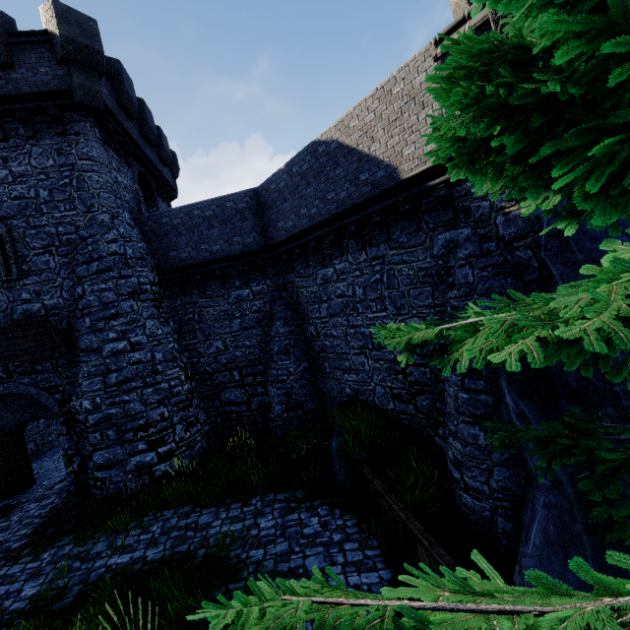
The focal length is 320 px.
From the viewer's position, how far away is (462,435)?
701 cm

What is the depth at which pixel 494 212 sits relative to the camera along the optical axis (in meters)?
7.03

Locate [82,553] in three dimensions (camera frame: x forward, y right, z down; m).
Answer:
(8.27, -6.11, 6.27)

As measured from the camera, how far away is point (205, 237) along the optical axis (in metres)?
13.8

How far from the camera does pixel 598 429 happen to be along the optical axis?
3.20m

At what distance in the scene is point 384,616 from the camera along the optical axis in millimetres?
1105

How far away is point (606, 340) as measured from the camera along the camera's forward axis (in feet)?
7.32

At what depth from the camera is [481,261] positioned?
7.07 m

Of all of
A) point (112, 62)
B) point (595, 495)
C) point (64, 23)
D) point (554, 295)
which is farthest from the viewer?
point (112, 62)

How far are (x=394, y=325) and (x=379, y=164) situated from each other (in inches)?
281

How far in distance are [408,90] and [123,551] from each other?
13.5m

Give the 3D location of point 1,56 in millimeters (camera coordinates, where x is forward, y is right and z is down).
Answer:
(10633, -10583, -8722)

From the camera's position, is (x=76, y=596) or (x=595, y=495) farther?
(x=76, y=596)

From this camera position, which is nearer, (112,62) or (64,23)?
(64,23)

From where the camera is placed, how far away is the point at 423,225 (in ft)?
27.5

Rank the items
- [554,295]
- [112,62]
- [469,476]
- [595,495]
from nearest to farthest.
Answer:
[554,295] → [595,495] → [469,476] → [112,62]

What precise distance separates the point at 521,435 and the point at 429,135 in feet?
11.8

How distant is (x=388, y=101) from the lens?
795 centimetres

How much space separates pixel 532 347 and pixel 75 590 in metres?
10.4

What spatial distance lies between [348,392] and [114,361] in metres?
8.61

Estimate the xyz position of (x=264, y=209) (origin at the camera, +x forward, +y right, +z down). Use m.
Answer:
(13.23, -2.13, -4.45)

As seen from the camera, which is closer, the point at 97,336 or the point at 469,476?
the point at 469,476

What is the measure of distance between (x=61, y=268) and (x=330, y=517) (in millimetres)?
12652
